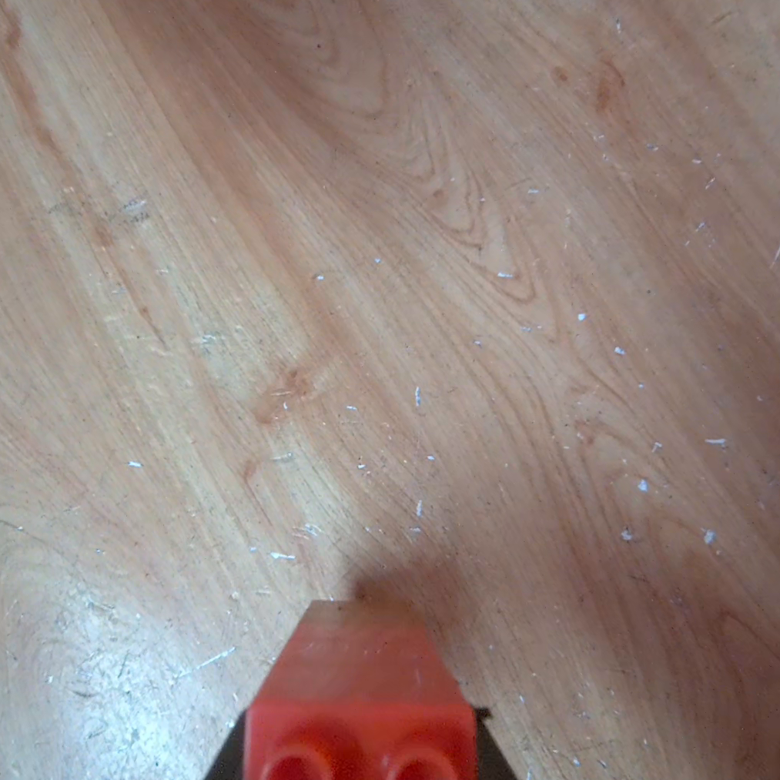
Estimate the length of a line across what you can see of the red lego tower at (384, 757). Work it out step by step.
Physical size: about 3.2 cm
Opposite edges: (243, 757), (476, 757)
Size in the image = 476 - 243 = 233 px
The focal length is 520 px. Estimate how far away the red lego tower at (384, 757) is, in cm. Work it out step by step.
Distance = focal length * physical size / size in the image = 520 * 3.2 / 233 = 7.1 cm
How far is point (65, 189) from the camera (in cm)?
22.7
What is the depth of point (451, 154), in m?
0.218
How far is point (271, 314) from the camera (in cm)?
21.0
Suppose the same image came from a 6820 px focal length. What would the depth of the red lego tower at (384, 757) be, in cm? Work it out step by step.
Distance = focal length * physical size / size in the image = 6820 * 3.2 / 233 = 93.7 cm
